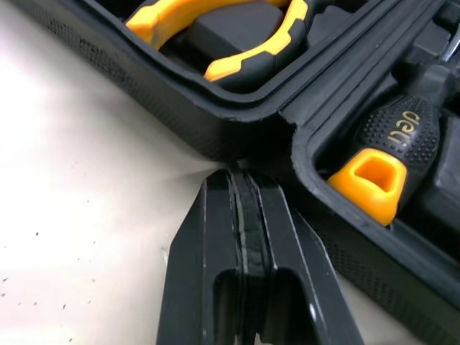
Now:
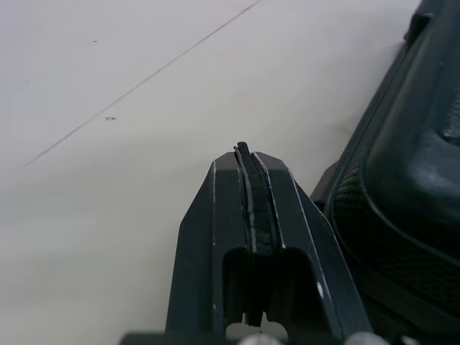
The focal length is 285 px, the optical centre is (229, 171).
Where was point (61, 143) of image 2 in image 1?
out of view
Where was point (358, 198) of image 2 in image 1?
on the gripper
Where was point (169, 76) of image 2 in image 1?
out of view
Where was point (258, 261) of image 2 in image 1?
on the gripper
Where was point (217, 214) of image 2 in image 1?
on the gripper
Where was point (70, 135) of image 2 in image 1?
out of view
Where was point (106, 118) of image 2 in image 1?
out of view
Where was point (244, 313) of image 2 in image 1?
on the gripper
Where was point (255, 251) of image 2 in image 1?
on the gripper
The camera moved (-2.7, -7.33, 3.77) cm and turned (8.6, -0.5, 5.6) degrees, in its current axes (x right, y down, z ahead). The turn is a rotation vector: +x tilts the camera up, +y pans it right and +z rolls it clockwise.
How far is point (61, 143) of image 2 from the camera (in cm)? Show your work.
Match in image 1: out of view, so can't triangulate
Estimated depth: about 13.7 cm
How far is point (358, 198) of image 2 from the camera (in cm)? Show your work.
Match in image 1: it moves with the camera, so can't triangulate
Estimated depth: about 6.6 cm
